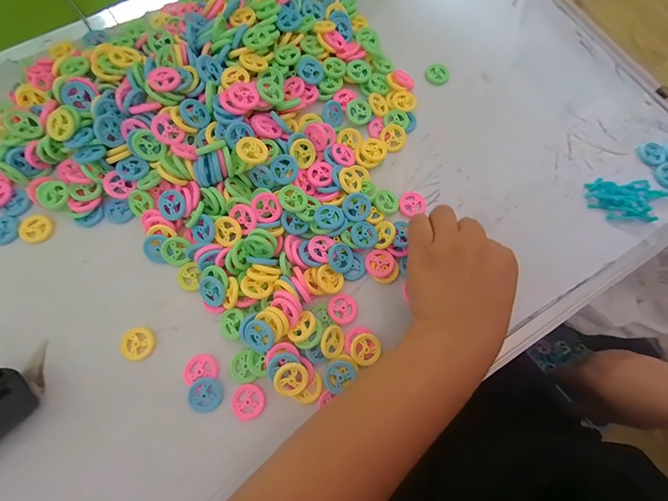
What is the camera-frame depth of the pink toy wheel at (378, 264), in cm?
31.5
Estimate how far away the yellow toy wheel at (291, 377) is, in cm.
26.7
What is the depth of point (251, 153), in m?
0.29
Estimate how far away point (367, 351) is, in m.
0.29
